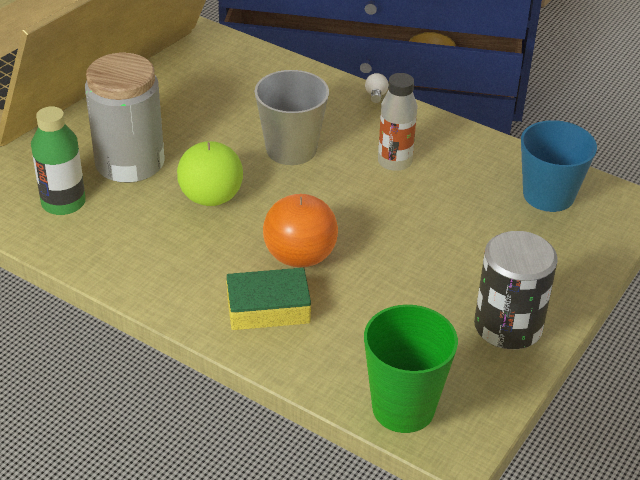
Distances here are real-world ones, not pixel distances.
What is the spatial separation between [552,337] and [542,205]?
20.8cm

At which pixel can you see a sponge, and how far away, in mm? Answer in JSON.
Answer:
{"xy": [268, 298], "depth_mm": 1296}

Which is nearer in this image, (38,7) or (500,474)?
(500,474)

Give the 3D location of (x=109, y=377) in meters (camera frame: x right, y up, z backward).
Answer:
(-0.359, -0.234, -2.082)

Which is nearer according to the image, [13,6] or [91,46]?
[91,46]

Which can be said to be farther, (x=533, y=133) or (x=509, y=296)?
(x=533, y=133)

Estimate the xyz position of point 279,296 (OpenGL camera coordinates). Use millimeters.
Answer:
(-43, -60, -1299)

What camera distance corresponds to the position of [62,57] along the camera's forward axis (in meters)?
1.466

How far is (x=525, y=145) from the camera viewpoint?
1.455m

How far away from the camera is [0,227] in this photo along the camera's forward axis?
142.0cm

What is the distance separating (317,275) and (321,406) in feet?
0.625

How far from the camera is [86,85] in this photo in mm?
1426

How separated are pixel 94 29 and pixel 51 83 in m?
0.088

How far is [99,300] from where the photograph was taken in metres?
1.335

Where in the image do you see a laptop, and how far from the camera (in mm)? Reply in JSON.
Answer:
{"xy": [74, 48], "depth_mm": 1473}

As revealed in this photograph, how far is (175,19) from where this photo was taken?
5.420 feet

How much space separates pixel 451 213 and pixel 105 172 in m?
0.420

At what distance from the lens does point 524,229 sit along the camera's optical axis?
56.61 inches

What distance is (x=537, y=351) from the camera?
4.244 feet
